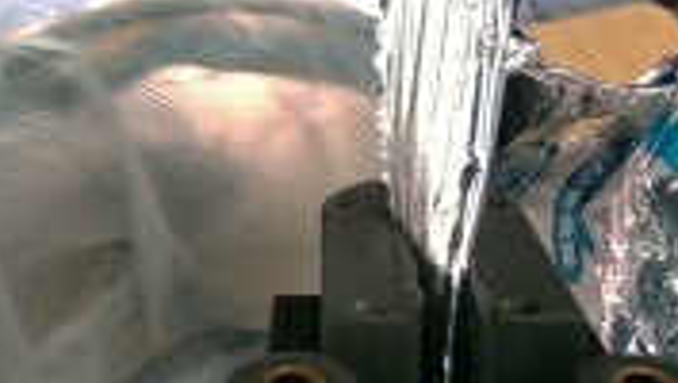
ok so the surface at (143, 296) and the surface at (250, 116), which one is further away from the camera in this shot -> the surface at (143, 296)
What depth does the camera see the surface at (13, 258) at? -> 12.2 inches
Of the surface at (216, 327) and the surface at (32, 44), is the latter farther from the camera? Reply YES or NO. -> NO
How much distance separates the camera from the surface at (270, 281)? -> 17.2 inches
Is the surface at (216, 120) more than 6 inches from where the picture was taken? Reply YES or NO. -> YES
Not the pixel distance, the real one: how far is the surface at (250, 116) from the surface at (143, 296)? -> 5.2 inches
